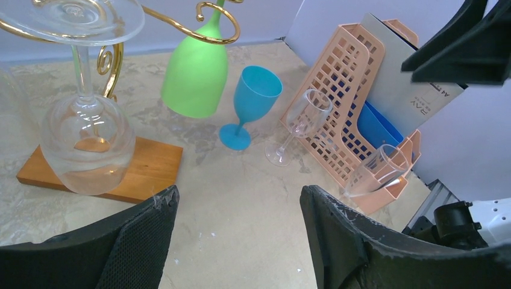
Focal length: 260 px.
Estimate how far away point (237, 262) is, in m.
0.425
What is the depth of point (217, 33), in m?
0.305
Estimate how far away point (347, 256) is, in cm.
8.6
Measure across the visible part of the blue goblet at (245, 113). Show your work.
Physical size ≈ 18.4 cm
Endpoints: (229, 147), (267, 70)
Size in pixels = √((267 - 229)² + (147 - 70)²) = 86 px
